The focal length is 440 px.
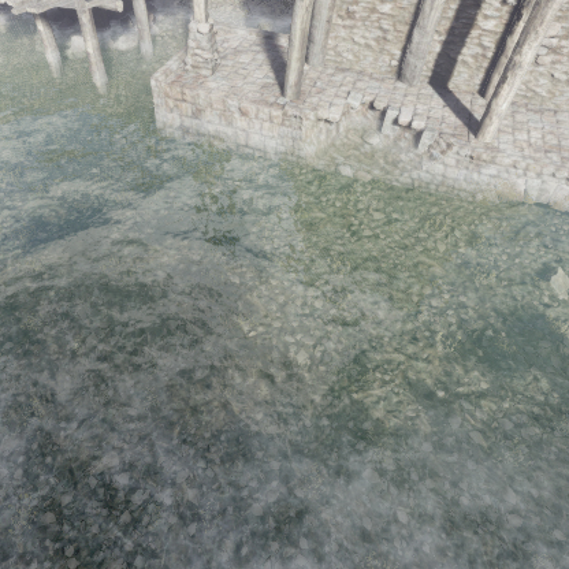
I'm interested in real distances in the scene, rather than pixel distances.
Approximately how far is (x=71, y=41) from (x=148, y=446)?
48.1 feet

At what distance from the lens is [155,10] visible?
1588cm

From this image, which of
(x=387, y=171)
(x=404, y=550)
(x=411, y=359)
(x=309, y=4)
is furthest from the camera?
(x=387, y=171)

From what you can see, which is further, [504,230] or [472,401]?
[504,230]

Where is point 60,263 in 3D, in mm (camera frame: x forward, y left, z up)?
(9062, 4841, 469)

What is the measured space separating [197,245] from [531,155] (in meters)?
7.77

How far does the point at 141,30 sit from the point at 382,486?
589 inches

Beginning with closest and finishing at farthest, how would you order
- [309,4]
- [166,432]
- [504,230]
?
[166,432], [309,4], [504,230]

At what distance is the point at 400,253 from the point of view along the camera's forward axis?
9.66 metres

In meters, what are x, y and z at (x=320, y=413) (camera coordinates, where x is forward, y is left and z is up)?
(7.40, -0.56, -2.09)

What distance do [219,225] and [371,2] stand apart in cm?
684

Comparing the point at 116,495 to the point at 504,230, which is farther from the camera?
the point at 504,230

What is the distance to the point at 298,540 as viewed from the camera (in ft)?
20.5

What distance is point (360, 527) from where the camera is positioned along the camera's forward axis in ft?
21.1

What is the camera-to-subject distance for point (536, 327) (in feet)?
28.6

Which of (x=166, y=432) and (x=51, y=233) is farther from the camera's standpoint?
(x=51, y=233)

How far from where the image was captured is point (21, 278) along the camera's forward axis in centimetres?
874

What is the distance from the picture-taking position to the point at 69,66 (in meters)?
14.1

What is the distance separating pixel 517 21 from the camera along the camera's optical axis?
33.0 ft

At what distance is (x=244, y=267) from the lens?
30.5 feet

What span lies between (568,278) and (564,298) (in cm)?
53

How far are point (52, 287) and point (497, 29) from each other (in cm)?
1172

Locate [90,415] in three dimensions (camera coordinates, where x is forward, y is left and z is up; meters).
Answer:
(7.08, 3.18, -2.12)
